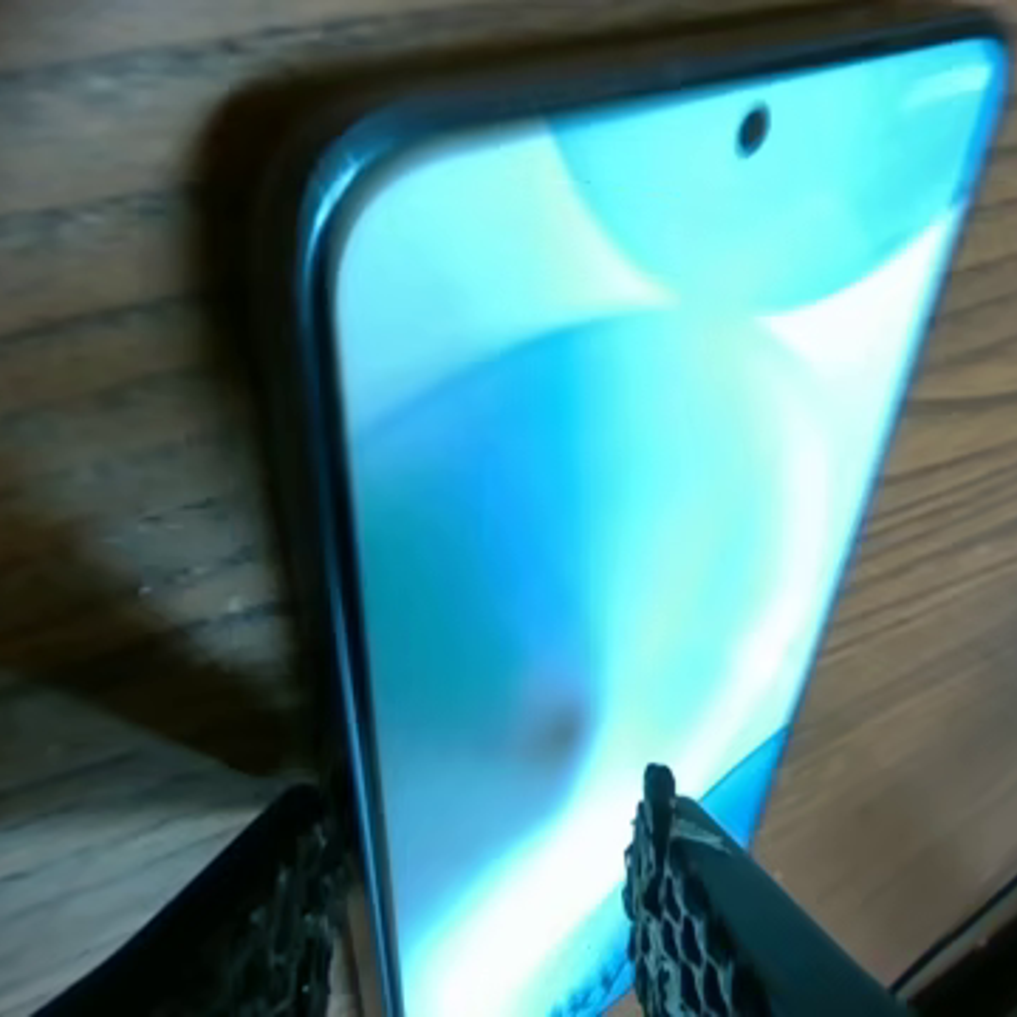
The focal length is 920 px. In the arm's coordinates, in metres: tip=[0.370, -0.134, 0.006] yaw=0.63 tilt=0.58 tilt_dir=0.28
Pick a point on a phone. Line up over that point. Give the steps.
Phone: pixel (608, 252)
Where the gripper would land: (456, 783)
Offset right in the picture ≈ 0.015 m
Offset up in the picture ≈ 0.057 m
Picture right, in the arm's axes = (cos(yaw), sin(yaw)) = (cos(0.63), sin(0.63)) = (0.808, 0.589)
Picture up, in the arm's axes = (-sin(yaw), cos(yaw)) = (-0.589, 0.808)
Move = offset right × picture right + offset up × picture up = 0.015 × (0.808, 0.589) + 0.057 × (-0.589, 0.808) = (-0.021, 0.055) m
New position = tip + move = (0.370, -0.134) + (-0.021, 0.055) = (0.349, -0.079) m
Length of the move = √((-0.021)² + 0.055²) = 0.059 m
Already lined up (within 0.02 m)? 0.059 ≥ 0.02, so no
